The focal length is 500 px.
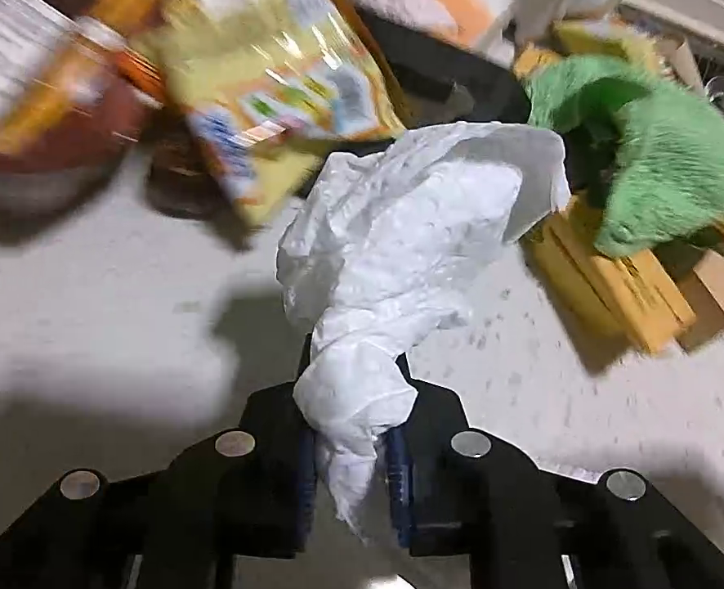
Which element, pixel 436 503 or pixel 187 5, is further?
pixel 187 5

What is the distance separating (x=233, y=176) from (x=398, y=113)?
7.5 centimetres

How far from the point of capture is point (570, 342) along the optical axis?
20.8 cm

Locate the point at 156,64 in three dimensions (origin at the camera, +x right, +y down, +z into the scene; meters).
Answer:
(-0.078, -0.085, 0.164)

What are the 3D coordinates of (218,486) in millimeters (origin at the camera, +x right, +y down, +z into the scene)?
(-23, 31, 74)

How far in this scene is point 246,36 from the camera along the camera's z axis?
0.164 metres

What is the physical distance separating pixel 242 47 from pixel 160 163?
0.054 m

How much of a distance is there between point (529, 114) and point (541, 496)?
8.11 inches

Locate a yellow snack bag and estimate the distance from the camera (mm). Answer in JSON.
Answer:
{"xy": [269, 81], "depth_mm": 167}

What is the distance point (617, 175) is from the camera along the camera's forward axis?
0.182 metres

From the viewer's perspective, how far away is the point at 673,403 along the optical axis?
20.4cm

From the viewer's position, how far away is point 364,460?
0.298 feet

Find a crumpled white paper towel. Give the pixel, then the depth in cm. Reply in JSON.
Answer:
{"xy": [417, 221], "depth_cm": 10.9}

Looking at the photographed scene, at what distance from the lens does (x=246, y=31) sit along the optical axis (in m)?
0.164

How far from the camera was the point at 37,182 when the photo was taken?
0.150 meters

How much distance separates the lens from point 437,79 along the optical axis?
0.211 meters

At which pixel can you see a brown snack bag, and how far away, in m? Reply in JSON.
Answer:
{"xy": [42, 81], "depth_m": 0.148}

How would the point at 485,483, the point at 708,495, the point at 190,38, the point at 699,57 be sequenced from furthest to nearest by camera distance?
the point at 699,57
the point at 708,495
the point at 190,38
the point at 485,483

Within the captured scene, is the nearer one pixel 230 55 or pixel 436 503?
pixel 436 503

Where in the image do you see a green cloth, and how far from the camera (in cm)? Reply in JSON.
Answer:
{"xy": [646, 155], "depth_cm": 18.1}
